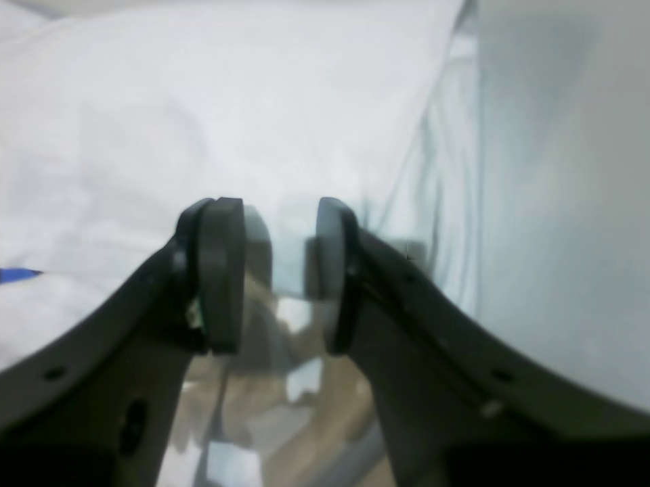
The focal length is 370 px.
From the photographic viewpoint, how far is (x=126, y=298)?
0.073 meters

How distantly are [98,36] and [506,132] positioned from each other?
0.547ft

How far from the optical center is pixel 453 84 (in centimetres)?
13.4

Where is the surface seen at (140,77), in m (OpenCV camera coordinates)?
(-0.073, -0.066, 0.142)

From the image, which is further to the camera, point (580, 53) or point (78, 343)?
point (580, 53)

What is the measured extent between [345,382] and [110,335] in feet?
0.323

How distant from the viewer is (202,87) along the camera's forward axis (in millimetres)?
139

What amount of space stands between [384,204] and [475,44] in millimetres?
68

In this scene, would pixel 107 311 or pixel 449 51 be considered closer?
pixel 107 311

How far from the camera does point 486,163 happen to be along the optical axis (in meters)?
0.137

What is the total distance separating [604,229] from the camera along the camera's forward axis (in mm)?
133

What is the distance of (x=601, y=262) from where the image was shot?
0.134m

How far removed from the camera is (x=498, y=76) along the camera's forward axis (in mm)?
136

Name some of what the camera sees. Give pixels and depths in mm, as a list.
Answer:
- t-shirt (169,122): 139 mm

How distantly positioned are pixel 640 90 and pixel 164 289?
0.161 metres

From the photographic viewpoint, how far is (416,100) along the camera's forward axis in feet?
0.430

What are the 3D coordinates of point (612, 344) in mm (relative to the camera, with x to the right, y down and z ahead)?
(99, 35, 134)

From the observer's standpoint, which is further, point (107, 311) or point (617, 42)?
point (617, 42)
